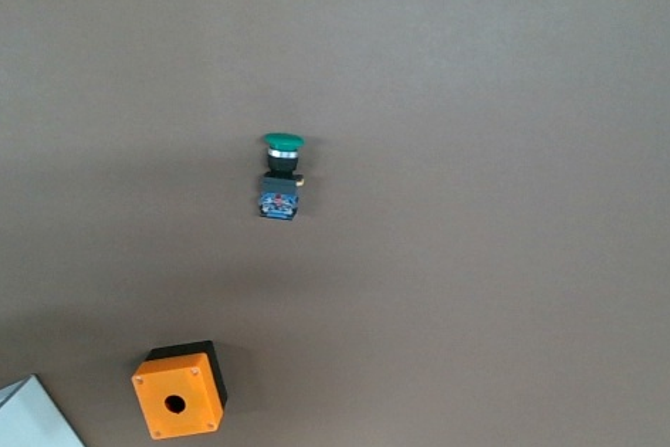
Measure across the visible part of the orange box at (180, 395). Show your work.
Physical size: about 9.6 cm
Opposite edges: (173, 347), (186, 435)
Size in the image = sqrt((186 - 173)^2 + (435 - 347)^2) = 89 px
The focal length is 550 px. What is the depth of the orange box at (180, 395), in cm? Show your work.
Distance = focal length * physical size / size in the image = 550 * 9.6 / 89 = 59.3 cm
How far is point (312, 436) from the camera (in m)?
0.66
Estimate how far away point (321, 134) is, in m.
0.53
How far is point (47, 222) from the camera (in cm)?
56.4
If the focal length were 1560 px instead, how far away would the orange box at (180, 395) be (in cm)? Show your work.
Distance = focal length * physical size / size in the image = 1560 * 9.6 / 89 = 168.3 cm
